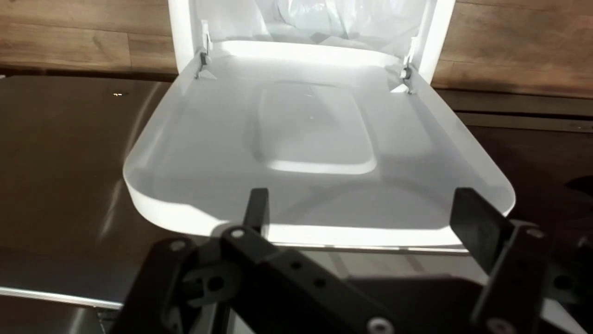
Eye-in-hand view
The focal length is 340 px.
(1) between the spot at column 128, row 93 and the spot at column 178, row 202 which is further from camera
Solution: spot at column 128, row 93
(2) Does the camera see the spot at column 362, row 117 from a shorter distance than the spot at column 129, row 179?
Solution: No.
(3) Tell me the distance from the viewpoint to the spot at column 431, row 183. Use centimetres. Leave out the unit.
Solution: 27.6
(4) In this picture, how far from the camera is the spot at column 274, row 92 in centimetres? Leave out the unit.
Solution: 38.3
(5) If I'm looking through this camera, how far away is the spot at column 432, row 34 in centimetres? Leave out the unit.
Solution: 37.0
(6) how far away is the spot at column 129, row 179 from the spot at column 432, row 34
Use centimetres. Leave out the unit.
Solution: 33.3
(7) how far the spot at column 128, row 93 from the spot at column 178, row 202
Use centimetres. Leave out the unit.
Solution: 66.4
